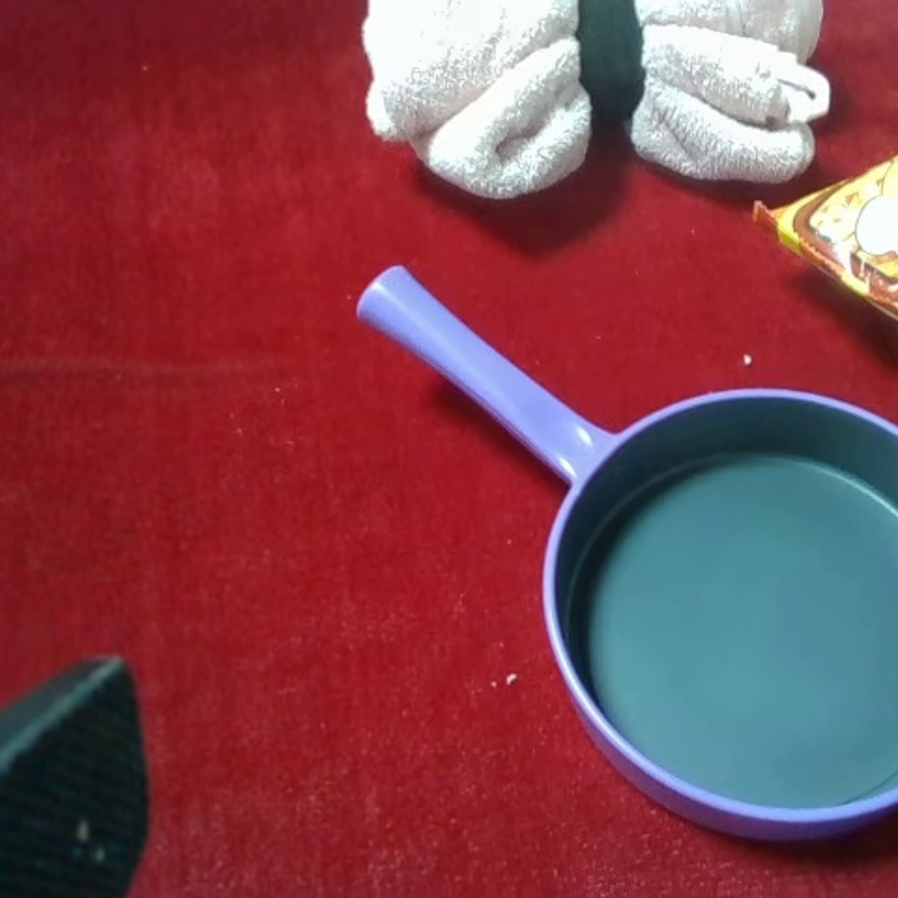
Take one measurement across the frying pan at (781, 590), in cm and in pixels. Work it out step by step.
Real size ≈ 12.8 cm
Edges: (543, 593), (869, 413)
Size in pixels = sqrt((869 - 543)^2 + (593 - 413)^2) = 372 px
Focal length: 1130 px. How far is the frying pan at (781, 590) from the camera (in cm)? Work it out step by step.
Depth = focal length * real size / size in pixels = 1130 * 12.8 / 372 = 38.9 cm
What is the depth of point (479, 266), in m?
0.473
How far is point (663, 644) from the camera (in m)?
0.380
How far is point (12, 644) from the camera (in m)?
0.387
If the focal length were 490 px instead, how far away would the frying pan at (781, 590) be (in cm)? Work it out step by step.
Depth = focal length * real size / size in pixels = 490 * 12.8 / 372 = 16.9 cm
